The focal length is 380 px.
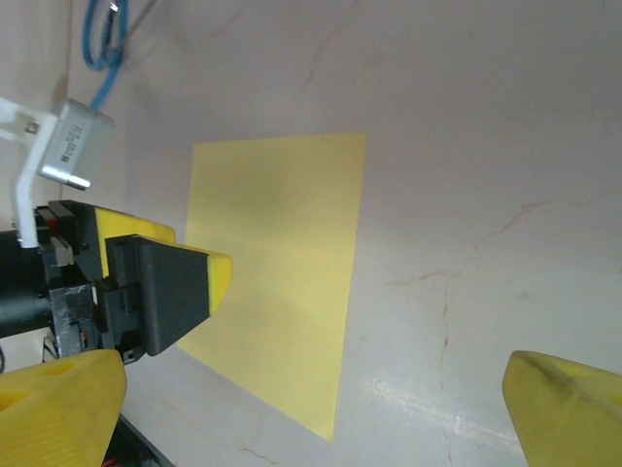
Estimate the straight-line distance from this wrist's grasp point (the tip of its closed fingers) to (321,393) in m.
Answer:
0.171

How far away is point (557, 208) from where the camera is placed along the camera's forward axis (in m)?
0.163

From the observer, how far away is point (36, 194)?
65.0 centimetres

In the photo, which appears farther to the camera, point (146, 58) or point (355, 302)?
point (146, 58)

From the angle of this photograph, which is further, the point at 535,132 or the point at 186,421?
the point at 186,421

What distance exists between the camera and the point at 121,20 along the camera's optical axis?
1.550ft

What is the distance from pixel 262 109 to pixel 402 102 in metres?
0.121

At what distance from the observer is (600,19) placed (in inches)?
6.10

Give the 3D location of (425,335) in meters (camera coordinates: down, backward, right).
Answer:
(0.054, -0.202, 0.062)

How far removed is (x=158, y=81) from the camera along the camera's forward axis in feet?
1.350

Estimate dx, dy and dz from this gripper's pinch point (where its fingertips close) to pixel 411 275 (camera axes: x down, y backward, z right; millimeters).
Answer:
(-11, -115, 55)

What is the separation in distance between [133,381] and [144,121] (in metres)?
0.299

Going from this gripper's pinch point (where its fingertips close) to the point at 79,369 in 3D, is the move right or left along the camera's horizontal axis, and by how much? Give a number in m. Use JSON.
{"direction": "left", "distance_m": 0.049}

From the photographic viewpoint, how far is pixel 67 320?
182 mm

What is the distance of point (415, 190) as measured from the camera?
0.682 ft

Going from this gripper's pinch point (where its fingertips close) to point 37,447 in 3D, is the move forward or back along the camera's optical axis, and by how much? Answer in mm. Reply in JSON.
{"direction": "back", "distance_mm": 27}

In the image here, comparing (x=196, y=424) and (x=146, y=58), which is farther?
(x=146, y=58)

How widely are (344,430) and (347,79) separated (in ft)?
0.720

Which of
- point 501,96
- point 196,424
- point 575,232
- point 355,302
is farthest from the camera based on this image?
point 196,424

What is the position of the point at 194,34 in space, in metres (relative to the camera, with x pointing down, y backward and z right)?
(-0.191, -0.364, -0.110)

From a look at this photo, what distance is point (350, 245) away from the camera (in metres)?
0.236

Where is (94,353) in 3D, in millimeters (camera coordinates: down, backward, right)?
(27, -87, -49)

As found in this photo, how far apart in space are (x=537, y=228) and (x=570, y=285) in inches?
1.07

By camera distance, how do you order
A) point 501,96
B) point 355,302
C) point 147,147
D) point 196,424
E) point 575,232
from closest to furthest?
point 575,232 → point 501,96 → point 355,302 → point 196,424 → point 147,147

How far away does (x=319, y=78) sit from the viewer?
10.08 inches

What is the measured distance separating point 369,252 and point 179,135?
0.249 metres

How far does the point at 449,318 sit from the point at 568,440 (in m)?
0.123
